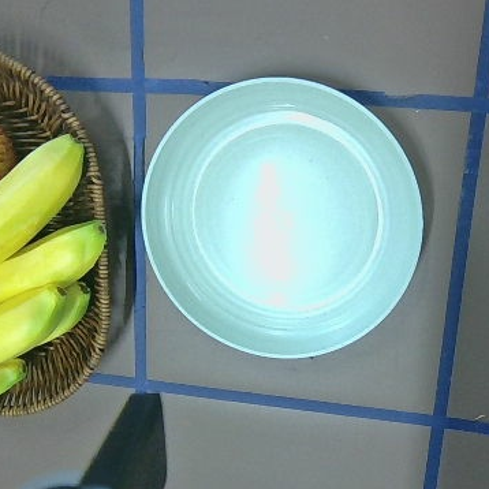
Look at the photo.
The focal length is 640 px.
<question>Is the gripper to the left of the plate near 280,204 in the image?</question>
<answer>no</answer>
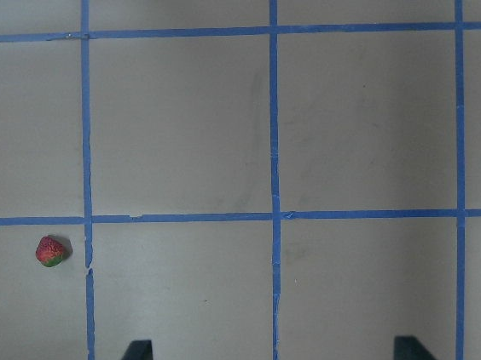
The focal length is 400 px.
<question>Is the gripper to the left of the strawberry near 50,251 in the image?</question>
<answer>no</answer>
